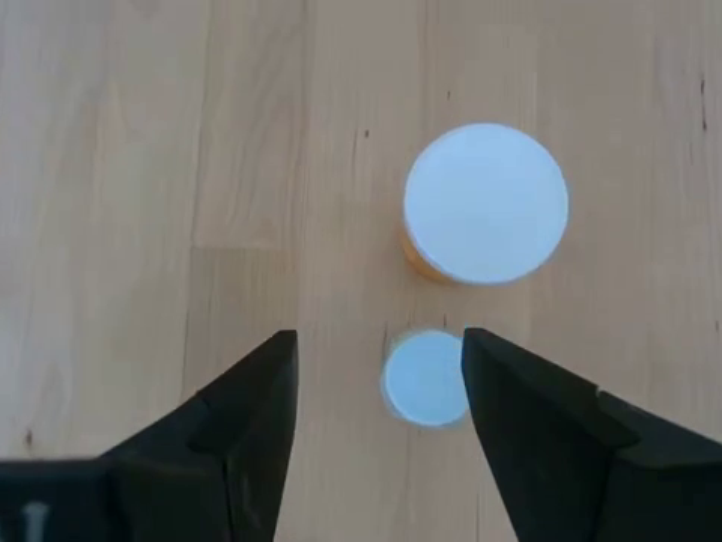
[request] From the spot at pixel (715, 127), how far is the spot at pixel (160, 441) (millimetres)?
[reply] about 229 mm
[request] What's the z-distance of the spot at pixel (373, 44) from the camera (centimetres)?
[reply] about 20.6 cm
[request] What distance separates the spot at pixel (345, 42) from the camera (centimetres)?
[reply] about 20.7 cm
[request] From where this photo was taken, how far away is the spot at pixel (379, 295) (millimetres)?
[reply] about 199 mm
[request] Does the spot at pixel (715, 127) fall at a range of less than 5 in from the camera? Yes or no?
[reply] no
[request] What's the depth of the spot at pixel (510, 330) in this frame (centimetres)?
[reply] about 19.5 cm
